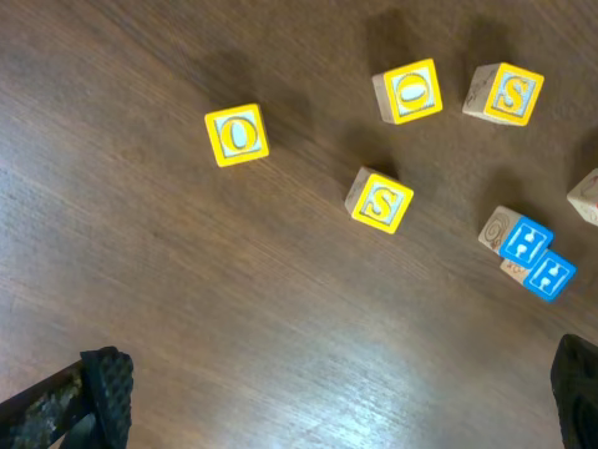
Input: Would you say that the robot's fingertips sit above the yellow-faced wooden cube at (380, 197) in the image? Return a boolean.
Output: false
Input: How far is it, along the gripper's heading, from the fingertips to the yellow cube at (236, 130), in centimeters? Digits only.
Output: 15.8
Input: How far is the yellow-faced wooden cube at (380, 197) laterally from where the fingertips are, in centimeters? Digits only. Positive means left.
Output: -3.2
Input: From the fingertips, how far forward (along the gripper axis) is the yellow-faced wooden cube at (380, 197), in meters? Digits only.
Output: 0.161
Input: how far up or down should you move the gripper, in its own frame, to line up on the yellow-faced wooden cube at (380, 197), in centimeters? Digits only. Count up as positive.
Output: -2.3
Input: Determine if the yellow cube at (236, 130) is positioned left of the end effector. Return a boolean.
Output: true
